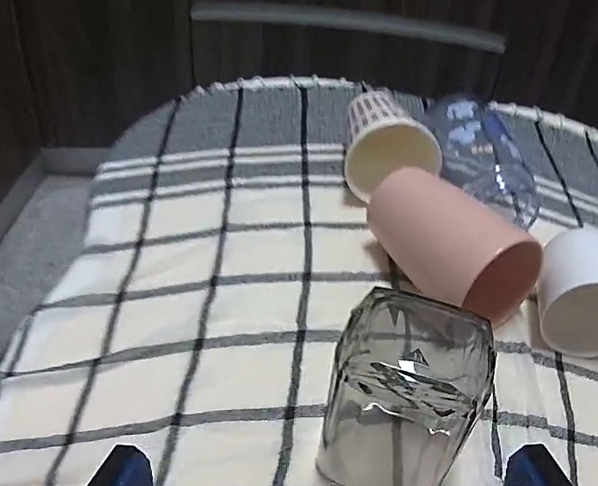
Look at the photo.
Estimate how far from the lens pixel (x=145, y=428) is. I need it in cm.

around 26.3 centimetres

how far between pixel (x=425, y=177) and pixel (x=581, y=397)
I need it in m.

around 0.171 metres

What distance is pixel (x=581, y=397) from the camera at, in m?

around 0.288 metres

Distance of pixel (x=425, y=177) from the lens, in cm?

around 34.4 centimetres

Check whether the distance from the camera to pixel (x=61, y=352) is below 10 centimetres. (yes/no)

no

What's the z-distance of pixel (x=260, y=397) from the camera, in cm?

around 28.2 centimetres

